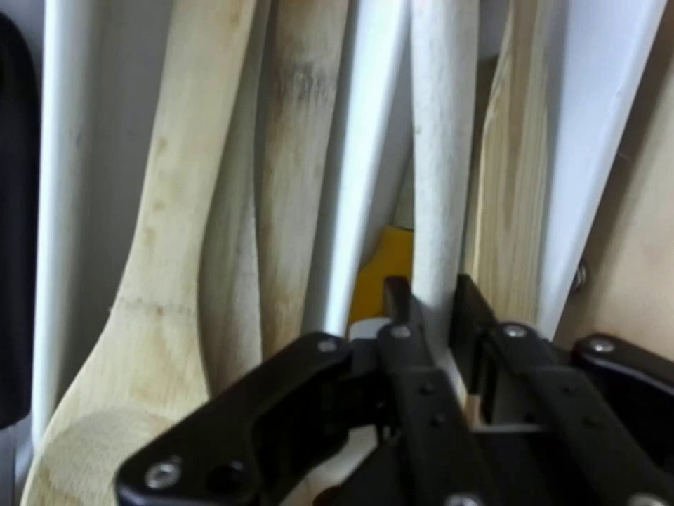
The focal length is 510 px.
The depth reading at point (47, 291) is six inches.
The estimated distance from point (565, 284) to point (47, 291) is seven inches.
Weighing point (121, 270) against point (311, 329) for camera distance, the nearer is point (121, 270).
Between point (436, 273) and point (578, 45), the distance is four inches.
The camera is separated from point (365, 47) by seven inches.
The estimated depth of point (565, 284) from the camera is eight inches.
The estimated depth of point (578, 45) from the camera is seven inches.
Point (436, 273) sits six inches from the camera.
